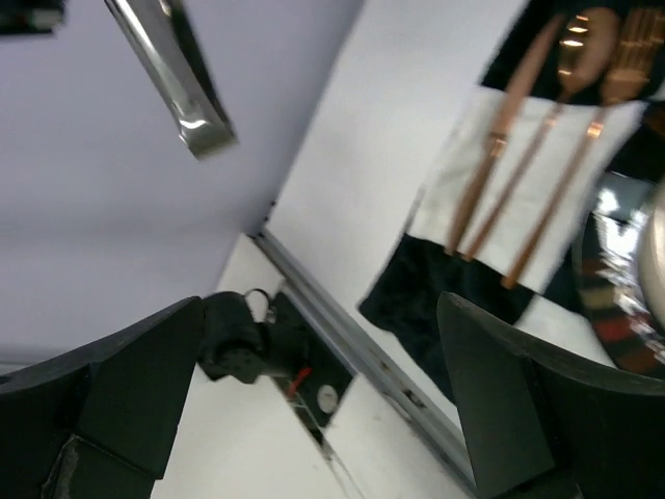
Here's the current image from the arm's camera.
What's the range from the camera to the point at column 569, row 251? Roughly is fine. 289 mm
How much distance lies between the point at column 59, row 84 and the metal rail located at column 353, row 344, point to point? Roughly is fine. 491 mm
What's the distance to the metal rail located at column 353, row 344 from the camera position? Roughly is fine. 454 mm
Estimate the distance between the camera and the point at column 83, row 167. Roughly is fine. 567 mm
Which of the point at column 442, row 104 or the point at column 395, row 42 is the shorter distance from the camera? the point at column 442, row 104
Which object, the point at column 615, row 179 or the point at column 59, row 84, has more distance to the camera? the point at column 59, row 84
